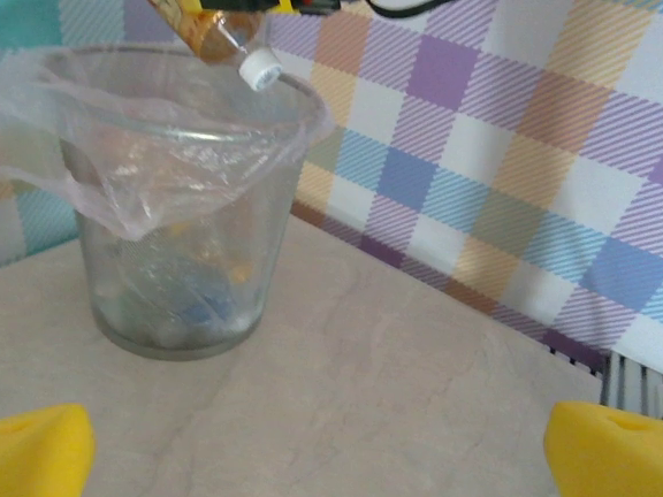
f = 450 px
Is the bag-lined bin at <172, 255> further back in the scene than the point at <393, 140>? no
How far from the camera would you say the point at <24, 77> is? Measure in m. approx. 0.348 m
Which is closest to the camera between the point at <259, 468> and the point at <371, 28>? the point at <259, 468>
